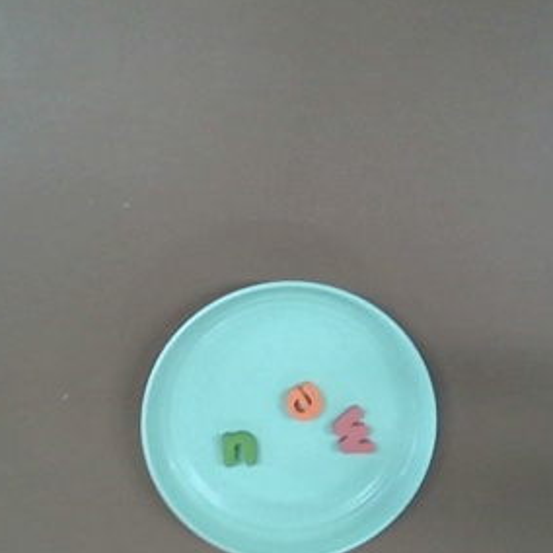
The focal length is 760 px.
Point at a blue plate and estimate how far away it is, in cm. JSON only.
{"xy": [312, 501], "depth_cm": 53.8}
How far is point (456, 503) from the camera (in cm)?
54.7
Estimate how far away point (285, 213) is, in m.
0.502
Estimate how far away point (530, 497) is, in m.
0.547
